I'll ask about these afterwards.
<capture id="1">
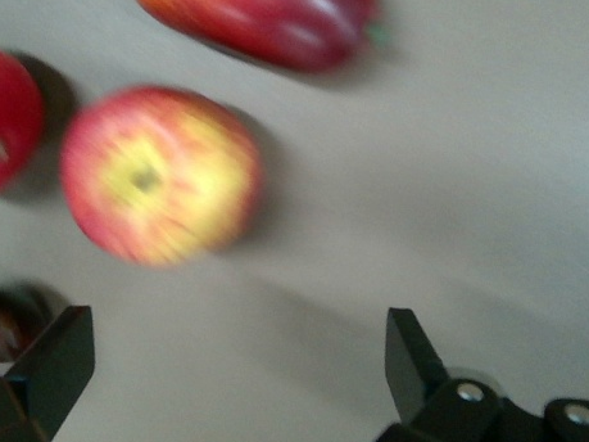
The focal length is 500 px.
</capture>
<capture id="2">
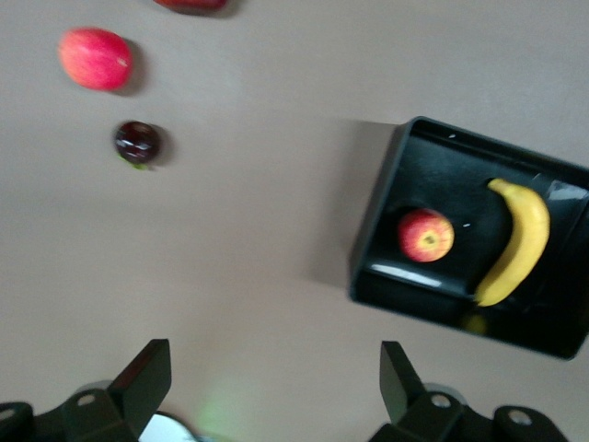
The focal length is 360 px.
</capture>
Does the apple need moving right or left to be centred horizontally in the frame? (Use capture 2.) Left
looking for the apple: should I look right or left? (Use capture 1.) Left
